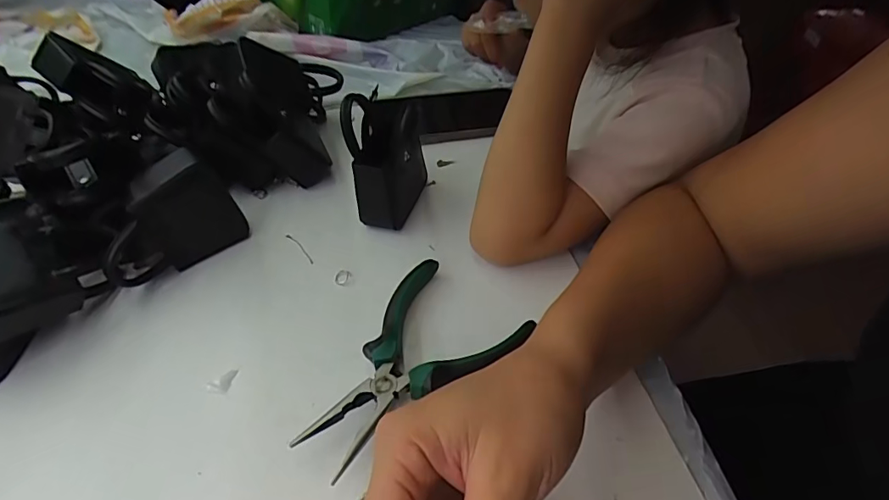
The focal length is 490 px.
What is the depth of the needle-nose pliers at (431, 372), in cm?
30.8
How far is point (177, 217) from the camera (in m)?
0.342
